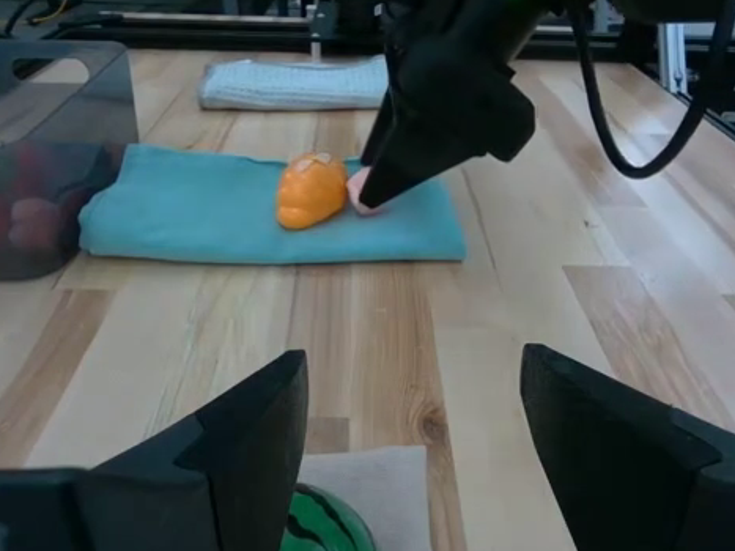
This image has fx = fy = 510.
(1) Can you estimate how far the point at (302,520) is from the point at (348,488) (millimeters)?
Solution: 60 millimeters
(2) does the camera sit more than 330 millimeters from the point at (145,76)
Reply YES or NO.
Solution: YES
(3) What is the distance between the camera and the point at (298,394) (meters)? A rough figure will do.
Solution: 0.09 meters
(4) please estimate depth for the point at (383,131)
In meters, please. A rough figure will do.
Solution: 0.35 meters
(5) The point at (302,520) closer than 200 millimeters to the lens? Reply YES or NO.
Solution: YES
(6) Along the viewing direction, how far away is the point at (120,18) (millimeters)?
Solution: 694 millimeters
